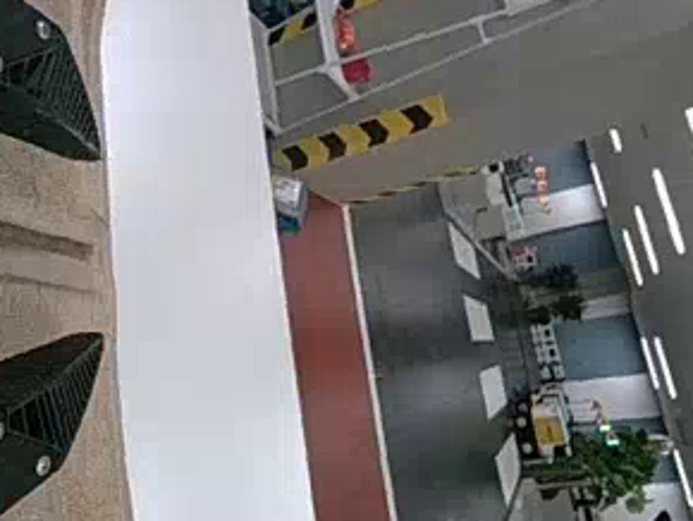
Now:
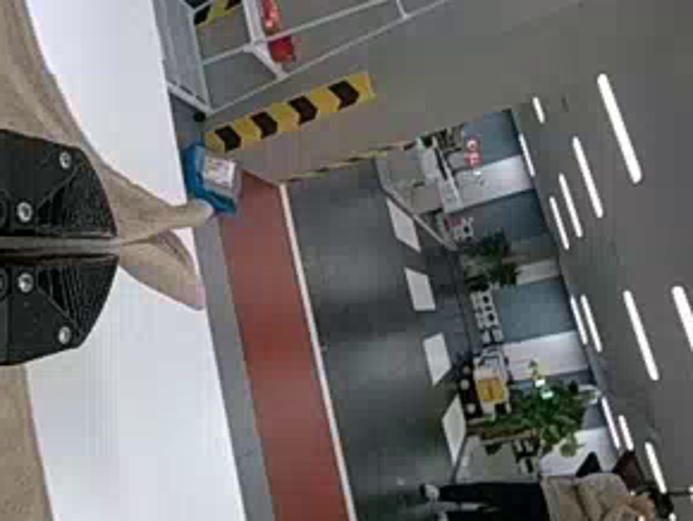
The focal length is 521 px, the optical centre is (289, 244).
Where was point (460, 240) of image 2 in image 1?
[521, 269]
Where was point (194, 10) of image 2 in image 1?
[269, 30]
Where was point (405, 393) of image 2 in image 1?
[458, 426]
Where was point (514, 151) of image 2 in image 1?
[585, 180]
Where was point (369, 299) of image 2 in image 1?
[426, 326]
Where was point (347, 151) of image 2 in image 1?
[417, 175]
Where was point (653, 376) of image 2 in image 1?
out of view
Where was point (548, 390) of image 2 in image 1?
[614, 437]
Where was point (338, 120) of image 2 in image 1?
[409, 144]
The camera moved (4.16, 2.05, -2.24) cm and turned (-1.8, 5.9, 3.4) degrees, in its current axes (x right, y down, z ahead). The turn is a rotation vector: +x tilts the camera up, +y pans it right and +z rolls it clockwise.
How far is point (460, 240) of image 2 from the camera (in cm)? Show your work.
In image 1: (521, 269)
Lens distortion: small
With the camera's turn undone = (521, 269) rotated by (1.8, -5.9, -3.4) degrees = (460, 240)
Parallax in x = 460 − 460 = 0 px, too small to triangulate
Depth ≈ 1279.2 cm
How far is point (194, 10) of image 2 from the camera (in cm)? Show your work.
In image 1: (269, 30)
Lens distortion: small
With the camera's turn undone = (269, 30) rotated by (1.8, -5.9, -3.4) degrees = (201, 11)
Parallax in x = 201 − 194 = 7 px, too small to triangulate
Depth ≈ 248.1 cm
